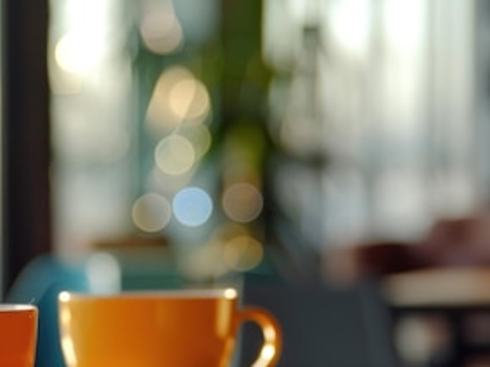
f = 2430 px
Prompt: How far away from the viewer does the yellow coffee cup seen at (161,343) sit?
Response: That's 1.20 m.

